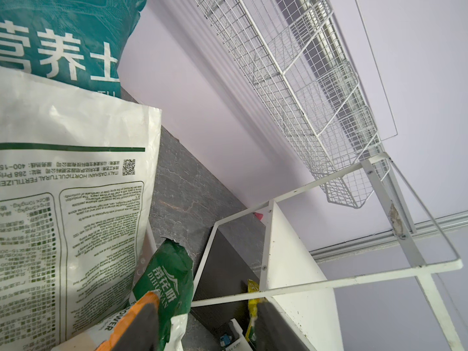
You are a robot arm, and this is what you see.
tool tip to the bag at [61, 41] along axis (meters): 0.129
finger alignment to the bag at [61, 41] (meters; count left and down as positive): (0.107, -0.108)
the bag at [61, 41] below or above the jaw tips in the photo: above
